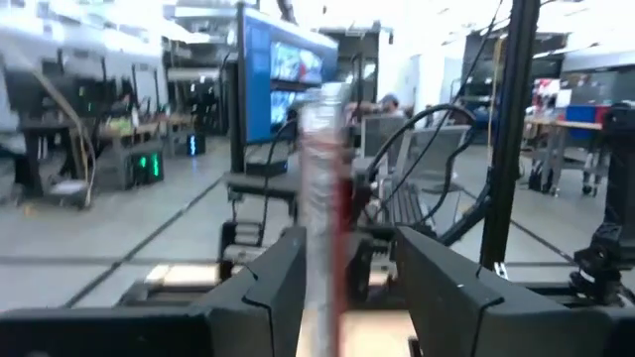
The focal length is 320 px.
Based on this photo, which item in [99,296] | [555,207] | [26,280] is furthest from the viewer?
[555,207]

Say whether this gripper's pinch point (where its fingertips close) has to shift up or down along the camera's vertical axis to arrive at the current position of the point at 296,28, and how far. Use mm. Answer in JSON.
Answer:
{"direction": "up", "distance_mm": 563}

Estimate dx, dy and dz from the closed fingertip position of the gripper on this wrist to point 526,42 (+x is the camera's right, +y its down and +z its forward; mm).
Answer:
(329, -249, 413)

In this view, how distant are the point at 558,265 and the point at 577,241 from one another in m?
0.60

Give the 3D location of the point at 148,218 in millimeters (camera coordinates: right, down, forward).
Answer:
(-1825, 391, 3393)

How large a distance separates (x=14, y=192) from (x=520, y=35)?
17.390 feet

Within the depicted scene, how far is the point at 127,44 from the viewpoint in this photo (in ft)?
15.39

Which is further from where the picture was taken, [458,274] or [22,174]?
[22,174]

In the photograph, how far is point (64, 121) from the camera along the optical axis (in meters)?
3.80

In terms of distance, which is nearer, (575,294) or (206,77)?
(575,294)

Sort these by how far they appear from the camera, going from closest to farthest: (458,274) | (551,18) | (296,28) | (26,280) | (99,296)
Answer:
(458,274) < (296,28) < (99,296) < (26,280) < (551,18)

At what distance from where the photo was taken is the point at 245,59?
3.074 feet

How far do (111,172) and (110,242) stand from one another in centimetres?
188.2

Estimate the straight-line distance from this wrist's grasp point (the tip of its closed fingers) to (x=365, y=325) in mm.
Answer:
548

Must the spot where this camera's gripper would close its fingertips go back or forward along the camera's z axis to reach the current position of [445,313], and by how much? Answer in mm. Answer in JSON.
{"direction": "back", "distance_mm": 37}

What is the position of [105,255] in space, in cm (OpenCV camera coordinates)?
(-178.0, 61.0, 264.1)

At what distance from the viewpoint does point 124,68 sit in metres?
4.67

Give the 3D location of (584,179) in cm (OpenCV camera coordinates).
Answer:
(342.7, -2.4, 411.3)

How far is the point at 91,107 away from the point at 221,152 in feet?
7.34

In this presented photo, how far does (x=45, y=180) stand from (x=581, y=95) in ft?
22.29

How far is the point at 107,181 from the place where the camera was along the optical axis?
171.02 inches

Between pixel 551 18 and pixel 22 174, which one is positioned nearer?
pixel 22 174

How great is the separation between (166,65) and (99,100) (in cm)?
125.0

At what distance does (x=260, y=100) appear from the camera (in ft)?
3.39

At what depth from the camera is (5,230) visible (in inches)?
122.26

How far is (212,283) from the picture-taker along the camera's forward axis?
0.70 meters

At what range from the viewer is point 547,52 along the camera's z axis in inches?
190.70
